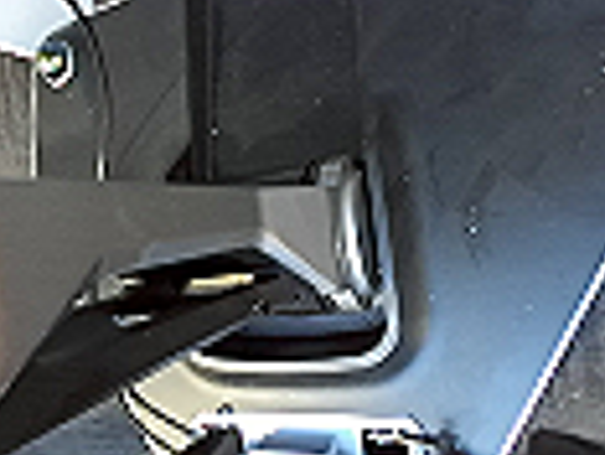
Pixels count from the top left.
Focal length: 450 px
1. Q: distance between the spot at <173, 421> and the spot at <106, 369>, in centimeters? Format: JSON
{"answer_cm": 35.3}
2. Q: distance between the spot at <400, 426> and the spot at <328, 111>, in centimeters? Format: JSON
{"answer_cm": 29.8}
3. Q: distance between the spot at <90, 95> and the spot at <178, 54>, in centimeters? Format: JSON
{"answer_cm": 12.3}
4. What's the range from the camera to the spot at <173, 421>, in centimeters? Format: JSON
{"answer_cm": 46.0}
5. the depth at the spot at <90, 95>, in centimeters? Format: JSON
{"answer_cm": 52.5}
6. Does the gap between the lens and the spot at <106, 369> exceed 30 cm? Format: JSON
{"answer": false}
